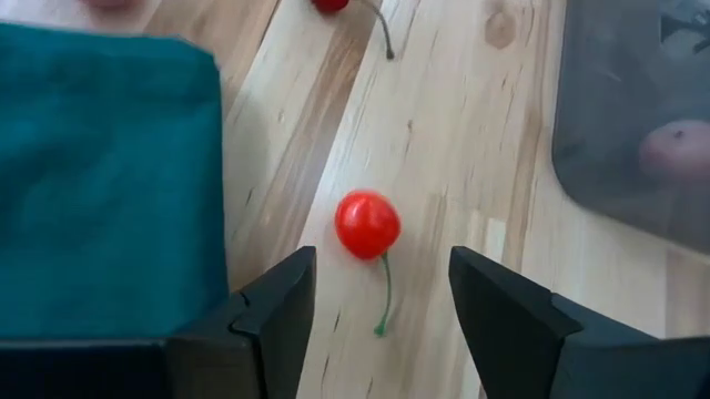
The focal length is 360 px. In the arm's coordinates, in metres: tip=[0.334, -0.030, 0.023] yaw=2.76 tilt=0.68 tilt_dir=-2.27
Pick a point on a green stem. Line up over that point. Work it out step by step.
Green stem: at (387, 295)
Where the gripper would land: (361, 276)
Offset right in the picture ≈ 0.011 m
Offset up in the picture ≈ -0.008 m
Picture right, in the arm's axes = (cos(yaw), sin(yaw)) = (cos(2.76), sin(2.76)) = (-0.928, 0.372)
Picture up, in the arm's axes = (-sin(yaw), cos(yaw)) = (-0.372, -0.928)
Move = offset right * picture right + offset up * picture up = 0.011 * (-0.928, 0.372) + (-0.008) * (-0.372, -0.928) = (-0.007, 0.012) m
Target = tip + move = (0.334, -0.030) + (-0.007, 0.012) = (0.327, -0.018) m
Distance to move = sqrt((-0.007)^2 + 0.012^2) = 0.014 m
Lined up already (within 0.02 m)? 0.014 < 0.02, so yes
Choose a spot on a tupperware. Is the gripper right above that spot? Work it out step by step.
Tupperware: at (632, 101)
Where the gripper would land: (361, 276)
Offset right in the picture ≈ 0.159 m
Offset up in the picture ≈ 0.101 m
Picture right, in the arm's axes = (cos(yaw), sin(yaw)) = (cos(2.76), sin(2.76)) = (-0.928, 0.372)
Picture up, in the arm's axes = (-sin(yaw), cos(yaw)) = (-0.372, -0.928)
Move = offset right * picture right + offset up * picture up = 0.159 * (-0.928, 0.372) + 0.101 * (-0.372, -0.928) = (-0.185, -0.035) m
Target = tip + move = (0.334, -0.030) + (-0.185, -0.035) = (0.149, -0.065) m
Distance to move = sqrt((-0.185)^2 + (-0.035)^2) = 0.188 m
Lined up (within 0.02 m)? 0.188 >= 0.02, so no
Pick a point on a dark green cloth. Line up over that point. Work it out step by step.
Dark green cloth: at (101, 178)
Where the gripper would land: (361, 276)
Offset right in the picture ≈ -0.092 m
Offset up in the picture ≈ 0.028 m
Picture right, in the arm's axes = (cos(yaw), sin(yaw)) = (cos(2.76), sin(2.76)) = (-0.928, 0.372)
Picture up, in the arm's axes = (-sin(yaw), cos(yaw)) = (-0.372, -0.928)
Move = offset right * picture right + offset up * picture up = -0.092 * (-0.928, 0.372) + 0.028 * (-0.372, -0.928) = (0.075, -0.060) m
Target = tip + move = (0.334, -0.030) + (0.075, -0.060) = (0.409, -0.090) m
Distance to move = sqrt(0.075^2 + (-0.060)^2) = 0.096 m
Lined up already (within 0.02 m)? 0.096 >= 0.02, so no
